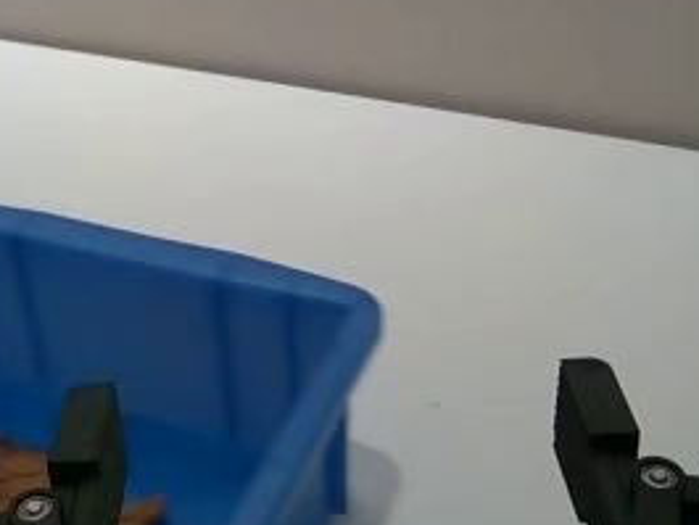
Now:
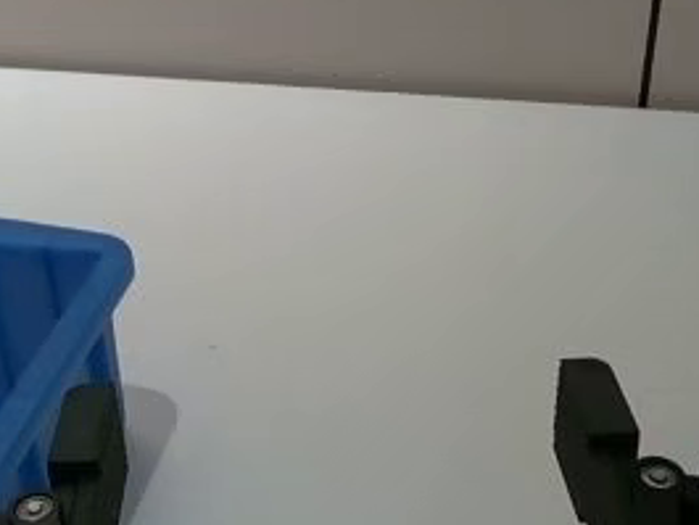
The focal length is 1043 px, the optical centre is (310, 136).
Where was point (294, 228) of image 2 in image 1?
[521, 279]
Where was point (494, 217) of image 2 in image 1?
out of view
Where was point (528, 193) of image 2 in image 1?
out of view
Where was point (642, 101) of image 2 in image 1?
out of view
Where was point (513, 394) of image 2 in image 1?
out of view
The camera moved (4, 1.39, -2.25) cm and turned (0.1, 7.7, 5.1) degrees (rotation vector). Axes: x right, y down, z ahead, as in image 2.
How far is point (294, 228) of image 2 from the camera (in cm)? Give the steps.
In image 1: (521, 279)
Lens distortion: small
Without the rotation = (521, 279) rotated by (-0.1, -7.7, -5.1) degrees = (390, 265)
Disparity in x = 390 - 294 = 96 px
Pixels from centre = 390 - 310 = 80 px
Depth = (focal length * move right - pixels from centre * move ahead) / disparity = (1043 * 4 - 80 * (-2.25)) / 96 = (4172 - (-180)) / 96 = 4352 / 96 = 45.3 cm
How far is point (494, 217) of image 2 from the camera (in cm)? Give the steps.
In image 1: out of view, so can't triangulate
Depth by eye: about 45.6 cm
